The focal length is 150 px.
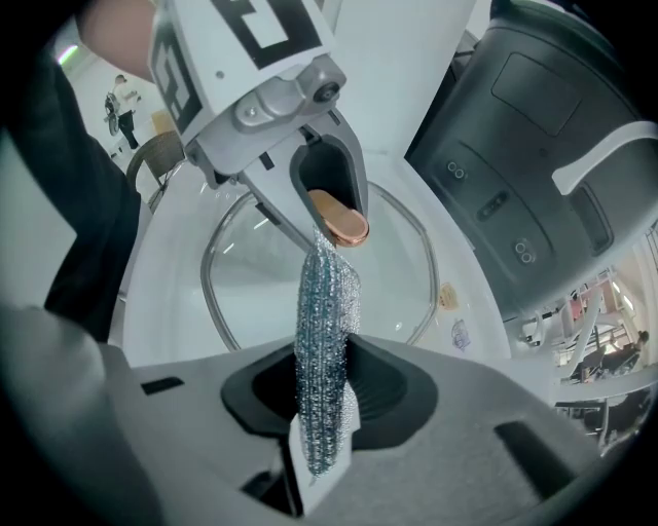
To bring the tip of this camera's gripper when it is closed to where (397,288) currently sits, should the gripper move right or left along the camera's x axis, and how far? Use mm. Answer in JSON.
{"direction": "right", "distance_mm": 89}

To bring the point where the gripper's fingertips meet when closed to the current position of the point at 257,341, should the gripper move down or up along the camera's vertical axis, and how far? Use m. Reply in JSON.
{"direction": "down", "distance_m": 0.037}

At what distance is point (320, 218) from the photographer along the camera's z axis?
113mm

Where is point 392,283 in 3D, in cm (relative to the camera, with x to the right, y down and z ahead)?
(7.6, 3.4, 18.9)

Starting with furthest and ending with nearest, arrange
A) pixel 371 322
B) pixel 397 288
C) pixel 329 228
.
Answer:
pixel 397 288, pixel 371 322, pixel 329 228

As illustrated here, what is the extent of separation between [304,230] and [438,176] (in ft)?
1.359

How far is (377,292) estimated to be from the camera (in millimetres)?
182

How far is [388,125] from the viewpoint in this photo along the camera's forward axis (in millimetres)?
276

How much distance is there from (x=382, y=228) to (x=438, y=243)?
0.097 m

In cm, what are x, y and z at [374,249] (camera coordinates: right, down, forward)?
(5.8, -1.1, 21.0)

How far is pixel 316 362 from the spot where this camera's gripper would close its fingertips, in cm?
3.4

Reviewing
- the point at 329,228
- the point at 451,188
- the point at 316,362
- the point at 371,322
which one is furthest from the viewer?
the point at 451,188

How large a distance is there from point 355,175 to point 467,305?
0.237m

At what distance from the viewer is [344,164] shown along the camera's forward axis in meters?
0.121

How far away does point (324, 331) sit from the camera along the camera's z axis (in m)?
0.077

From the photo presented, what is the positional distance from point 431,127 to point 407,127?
0.114m

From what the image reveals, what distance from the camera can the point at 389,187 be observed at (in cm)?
26.9

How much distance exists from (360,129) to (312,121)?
0.274 metres

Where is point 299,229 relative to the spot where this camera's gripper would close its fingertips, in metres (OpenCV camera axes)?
(-0.016, -0.072, -0.001)

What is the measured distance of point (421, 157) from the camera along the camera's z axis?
37.0cm

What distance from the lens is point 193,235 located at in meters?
0.173

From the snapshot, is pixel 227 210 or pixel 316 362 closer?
pixel 316 362

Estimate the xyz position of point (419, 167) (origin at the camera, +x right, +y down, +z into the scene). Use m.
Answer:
(0.254, -0.260, 0.381)

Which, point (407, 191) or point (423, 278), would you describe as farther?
point (407, 191)

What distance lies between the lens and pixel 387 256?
0.207m

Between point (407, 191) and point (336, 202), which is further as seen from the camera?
point (407, 191)

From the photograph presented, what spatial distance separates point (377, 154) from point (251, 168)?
0.354 metres
